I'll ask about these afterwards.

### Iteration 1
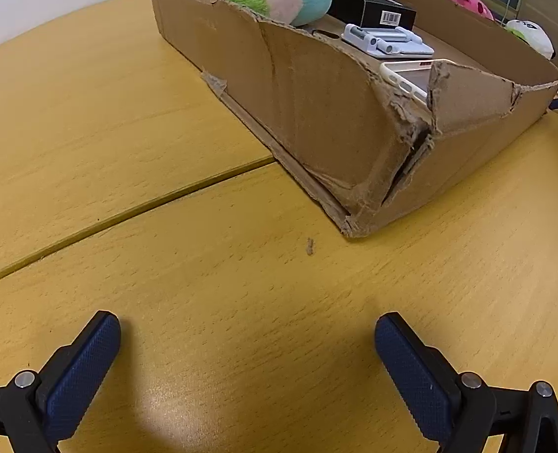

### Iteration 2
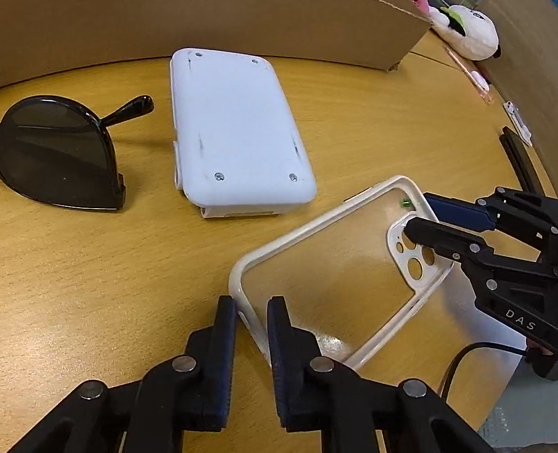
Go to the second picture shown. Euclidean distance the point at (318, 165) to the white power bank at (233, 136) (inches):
2.7
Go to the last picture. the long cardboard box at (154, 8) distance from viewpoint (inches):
5.1
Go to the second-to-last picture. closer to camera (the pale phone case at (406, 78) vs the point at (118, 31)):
pale phone case at (406, 78)
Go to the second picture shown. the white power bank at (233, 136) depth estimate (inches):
5.3
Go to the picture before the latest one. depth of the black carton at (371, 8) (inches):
10.8
